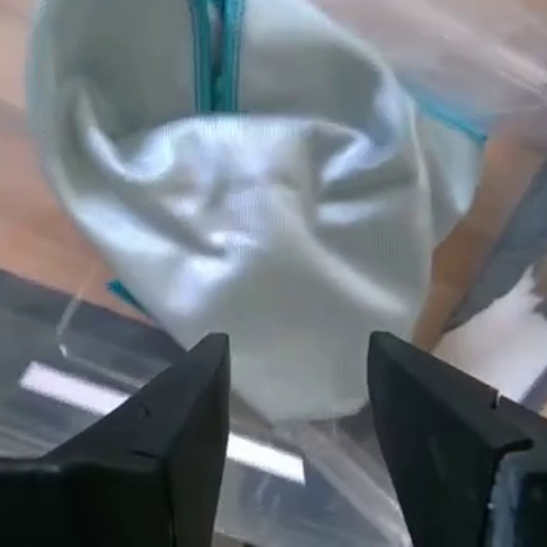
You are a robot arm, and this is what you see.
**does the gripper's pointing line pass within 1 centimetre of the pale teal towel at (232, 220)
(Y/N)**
N.

